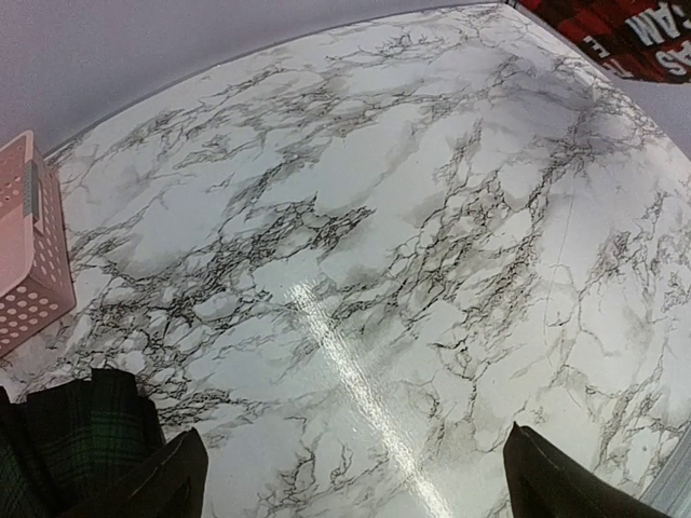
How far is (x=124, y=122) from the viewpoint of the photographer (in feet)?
1.27

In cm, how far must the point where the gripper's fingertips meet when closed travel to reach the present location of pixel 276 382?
18.8

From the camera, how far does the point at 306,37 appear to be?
46.8cm

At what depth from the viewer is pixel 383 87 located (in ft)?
1.37

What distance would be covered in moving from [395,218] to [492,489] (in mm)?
250

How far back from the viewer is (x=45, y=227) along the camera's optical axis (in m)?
0.27

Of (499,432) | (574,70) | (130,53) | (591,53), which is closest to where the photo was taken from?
(499,432)

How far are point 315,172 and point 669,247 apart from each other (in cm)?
44.3

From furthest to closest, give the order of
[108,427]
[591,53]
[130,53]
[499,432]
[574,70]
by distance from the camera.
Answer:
1. [574,70]
2. [130,53]
3. [591,53]
4. [499,432]
5. [108,427]

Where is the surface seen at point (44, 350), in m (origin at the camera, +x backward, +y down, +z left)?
(-0.262, 0.082, 0.300)

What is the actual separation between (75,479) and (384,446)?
22.7 cm

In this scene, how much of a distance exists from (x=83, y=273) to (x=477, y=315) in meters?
0.38

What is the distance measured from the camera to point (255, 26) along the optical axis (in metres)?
0.44

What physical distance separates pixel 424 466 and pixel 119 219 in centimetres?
36.7

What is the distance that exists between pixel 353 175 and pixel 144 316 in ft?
0.78

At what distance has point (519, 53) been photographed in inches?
19.16

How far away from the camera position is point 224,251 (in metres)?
0.31

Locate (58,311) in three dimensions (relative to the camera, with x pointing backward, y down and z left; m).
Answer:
(-0.267, 0.043, 0.279)

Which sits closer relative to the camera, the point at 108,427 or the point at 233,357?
the point at 108,427

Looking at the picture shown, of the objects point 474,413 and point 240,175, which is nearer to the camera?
point 474,413

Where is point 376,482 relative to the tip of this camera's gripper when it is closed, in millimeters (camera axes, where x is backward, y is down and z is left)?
(-144, 107, -17)

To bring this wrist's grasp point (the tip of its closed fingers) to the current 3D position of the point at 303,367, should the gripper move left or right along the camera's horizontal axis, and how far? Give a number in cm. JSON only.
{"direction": "left", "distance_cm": 3.8}

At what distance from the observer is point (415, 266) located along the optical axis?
0.31 m

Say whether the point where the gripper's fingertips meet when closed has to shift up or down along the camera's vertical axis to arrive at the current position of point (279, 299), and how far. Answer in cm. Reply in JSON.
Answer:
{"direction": "up", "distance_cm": 2.6}

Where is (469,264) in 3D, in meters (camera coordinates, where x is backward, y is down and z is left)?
(-0.316, -0.001, -0.105)

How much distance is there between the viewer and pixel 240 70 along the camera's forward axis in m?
0.43

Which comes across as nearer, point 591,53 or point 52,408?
point 52,408
